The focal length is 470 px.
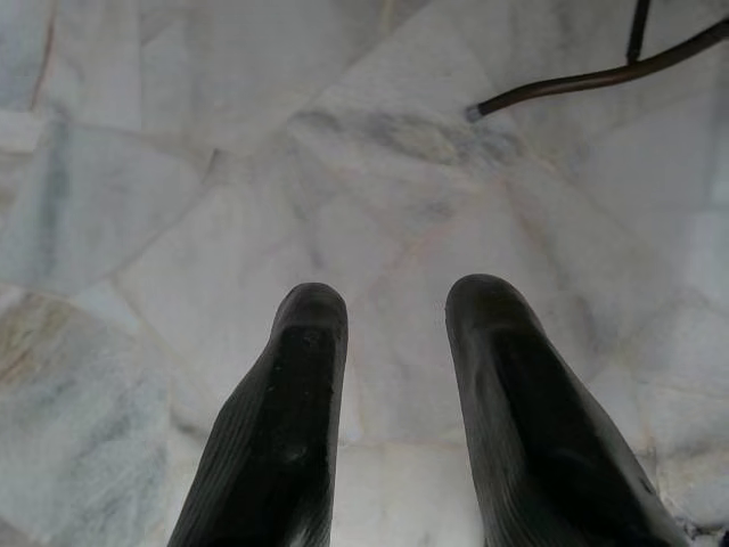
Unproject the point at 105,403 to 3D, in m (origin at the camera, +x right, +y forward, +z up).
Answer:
(-0.415, 0.729, -0.217)

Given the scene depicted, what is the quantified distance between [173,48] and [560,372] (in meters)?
1.010

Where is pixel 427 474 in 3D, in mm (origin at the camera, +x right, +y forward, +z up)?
(89, 648, -293)

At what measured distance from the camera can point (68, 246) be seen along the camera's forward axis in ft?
2.703

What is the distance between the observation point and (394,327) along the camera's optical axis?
70.3cm

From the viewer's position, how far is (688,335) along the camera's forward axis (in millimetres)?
662

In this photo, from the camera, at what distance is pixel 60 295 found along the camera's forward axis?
79.9cm

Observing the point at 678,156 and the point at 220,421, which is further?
the point at 678,156

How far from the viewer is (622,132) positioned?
800mm

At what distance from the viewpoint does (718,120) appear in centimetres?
81.4

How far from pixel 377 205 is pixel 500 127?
25.5 centimetres

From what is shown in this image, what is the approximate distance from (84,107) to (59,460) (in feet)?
2.089

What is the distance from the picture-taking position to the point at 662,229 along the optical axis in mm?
742

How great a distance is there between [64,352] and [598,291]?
0.868m

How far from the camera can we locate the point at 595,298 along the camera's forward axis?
0.690 m

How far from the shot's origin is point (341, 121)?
811mm

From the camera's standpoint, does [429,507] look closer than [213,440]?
No

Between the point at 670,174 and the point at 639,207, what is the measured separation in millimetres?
98

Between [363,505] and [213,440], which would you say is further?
[363,505]

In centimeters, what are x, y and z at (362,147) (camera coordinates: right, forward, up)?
(-0.4, 79.3, 20.9)

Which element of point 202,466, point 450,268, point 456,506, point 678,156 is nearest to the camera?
point 202,466

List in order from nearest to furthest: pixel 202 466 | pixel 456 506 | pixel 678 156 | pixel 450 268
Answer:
pixel 202 466, pixel 456 506, pixel 450 268, pixel 678 156

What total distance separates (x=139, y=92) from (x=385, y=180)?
0.510 metres
